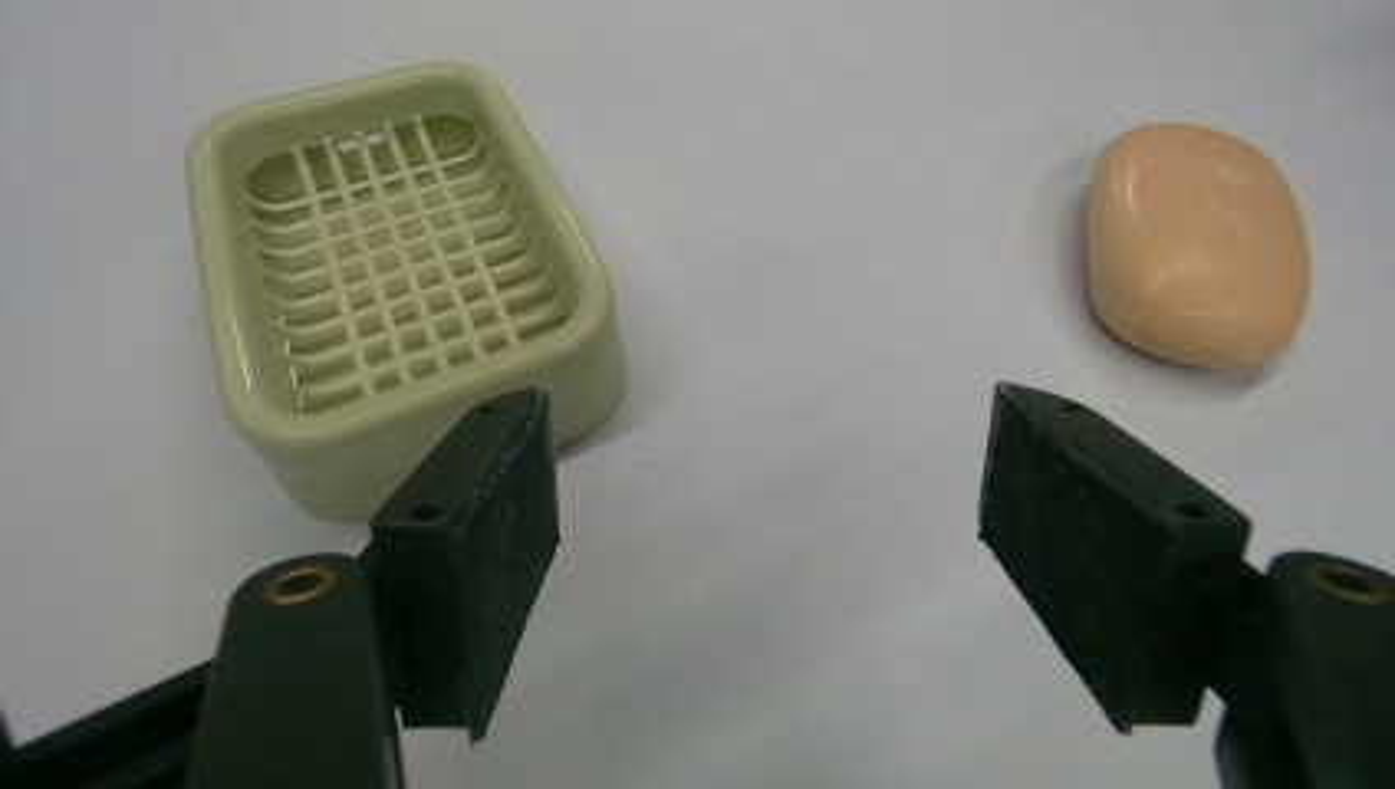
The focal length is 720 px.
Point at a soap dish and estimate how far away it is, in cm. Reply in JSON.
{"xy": [396, 281], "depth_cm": 17.8}
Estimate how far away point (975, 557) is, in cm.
16.2
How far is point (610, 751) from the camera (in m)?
0.137
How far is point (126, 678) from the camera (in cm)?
14.1
